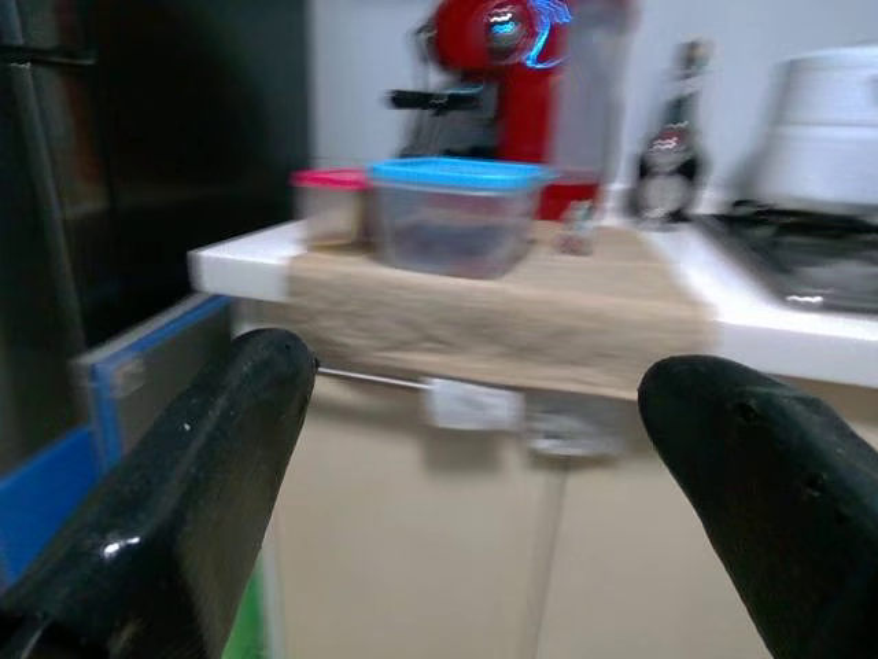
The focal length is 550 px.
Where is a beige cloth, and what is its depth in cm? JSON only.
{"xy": [568, 323], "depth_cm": 40.4}
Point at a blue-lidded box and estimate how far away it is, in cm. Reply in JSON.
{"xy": [456, 216], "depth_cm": 41.1}
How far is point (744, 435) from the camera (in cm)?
7.3
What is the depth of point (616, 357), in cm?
40.1
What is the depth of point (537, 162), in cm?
70.8
